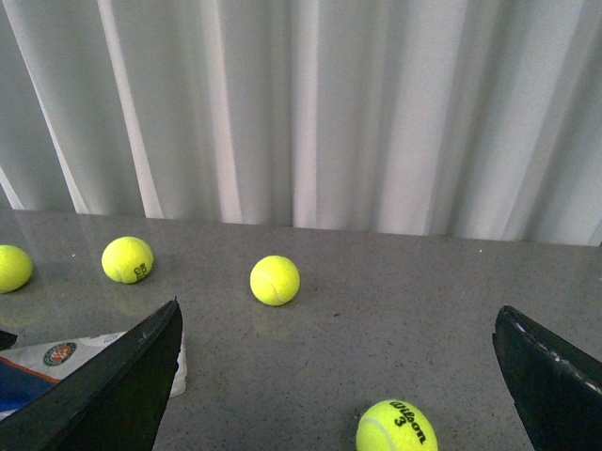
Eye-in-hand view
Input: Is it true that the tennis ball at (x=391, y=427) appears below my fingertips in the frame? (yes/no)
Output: Yes.
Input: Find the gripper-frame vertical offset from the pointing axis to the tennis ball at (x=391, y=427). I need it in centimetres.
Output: Down 22.1 centimeters.
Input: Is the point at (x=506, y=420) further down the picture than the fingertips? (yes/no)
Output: Yes.
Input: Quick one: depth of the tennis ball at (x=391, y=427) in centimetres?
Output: 30.3 centimeters.
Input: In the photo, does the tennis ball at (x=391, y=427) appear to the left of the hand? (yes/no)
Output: No.
